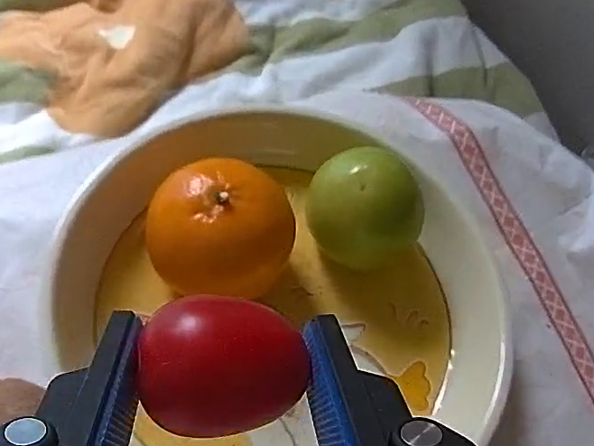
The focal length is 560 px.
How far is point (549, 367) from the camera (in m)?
0.241
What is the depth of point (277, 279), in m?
0.227
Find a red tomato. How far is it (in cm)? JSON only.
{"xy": [219, 362], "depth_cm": 9.9}
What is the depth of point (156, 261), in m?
0.218
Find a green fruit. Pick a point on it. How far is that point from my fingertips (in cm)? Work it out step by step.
Where the fingertips would meet: pixel (222, 333), depth ~ 13.1 cm
Green fruit: pixel (365, 199), depth ~ 22.1 cm
Forward = object depth - fingertip depth = 22.1 - 13.1 = 9.0 cm
Right of the fingertips ~ 5.8 cm
Down from the fingertips ~ -3.0 cm
Distance = sqrt(forward**2 + right**2 + down**2) = sqrt(9.0**2 + 5.8**2 + (-3.0)**2) = 11.1 cm
